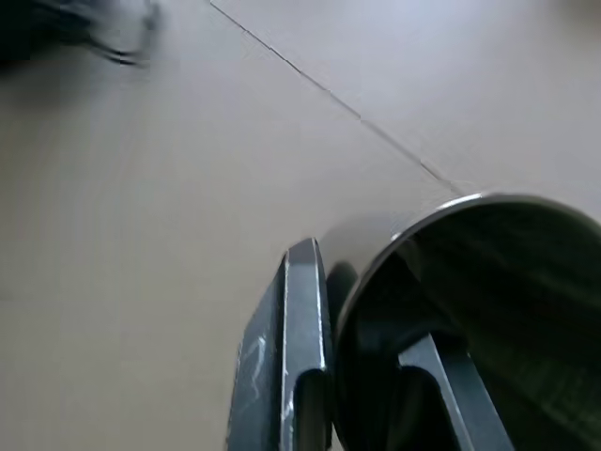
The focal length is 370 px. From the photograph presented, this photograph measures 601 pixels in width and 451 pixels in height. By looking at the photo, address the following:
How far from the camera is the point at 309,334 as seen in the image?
2.35 inches

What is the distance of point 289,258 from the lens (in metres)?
0.08

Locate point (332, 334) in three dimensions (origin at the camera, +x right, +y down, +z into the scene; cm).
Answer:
(0.7, 1.9, 6.6)

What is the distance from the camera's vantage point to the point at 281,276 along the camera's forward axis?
2.88 inches

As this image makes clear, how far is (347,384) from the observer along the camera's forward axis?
0.06 metres

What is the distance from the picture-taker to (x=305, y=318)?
0.205 ft

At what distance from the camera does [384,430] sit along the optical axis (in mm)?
61

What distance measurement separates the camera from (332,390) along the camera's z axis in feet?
0.19

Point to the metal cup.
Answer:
[507, 272]

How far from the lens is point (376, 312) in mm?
64

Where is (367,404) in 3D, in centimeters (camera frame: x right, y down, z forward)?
(1.2, 2.9, 6.1)
